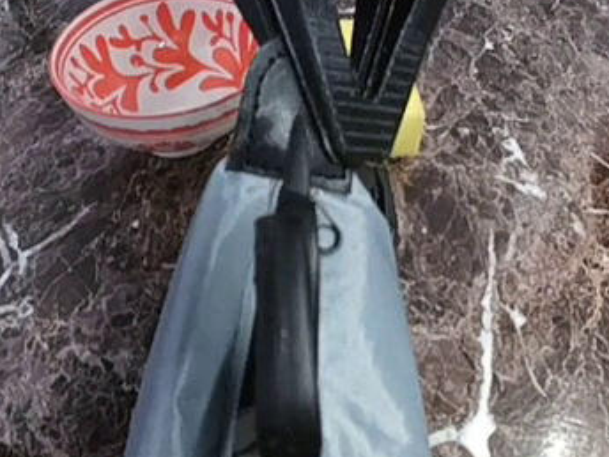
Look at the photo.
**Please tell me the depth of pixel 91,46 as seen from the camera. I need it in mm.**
298

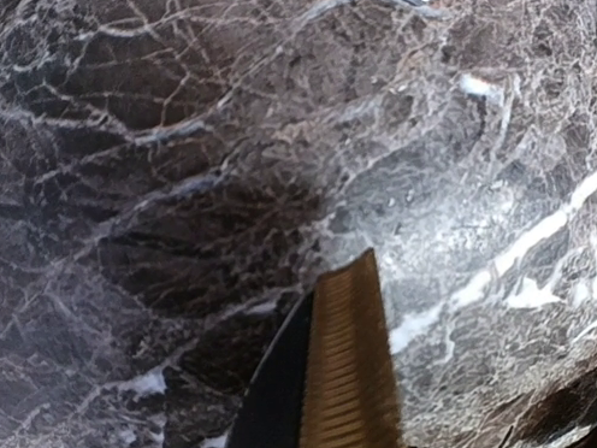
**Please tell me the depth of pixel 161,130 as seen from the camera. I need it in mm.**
68

